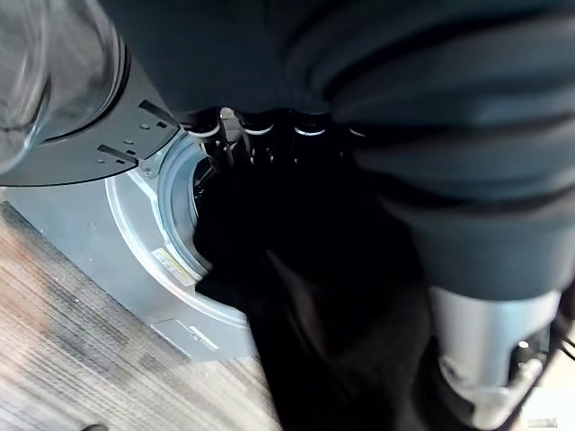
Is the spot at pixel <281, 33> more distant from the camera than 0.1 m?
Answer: No.
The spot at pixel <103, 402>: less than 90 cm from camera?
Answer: Yes.
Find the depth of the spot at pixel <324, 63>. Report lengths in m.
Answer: It's roughly 0.068 m from the lens.
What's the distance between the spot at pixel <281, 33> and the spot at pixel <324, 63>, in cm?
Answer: 1.2 cm or so.
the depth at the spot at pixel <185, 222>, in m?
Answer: Looks like 0.458 m.
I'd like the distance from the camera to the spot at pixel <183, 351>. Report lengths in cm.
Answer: I'd say 71.2 cm.
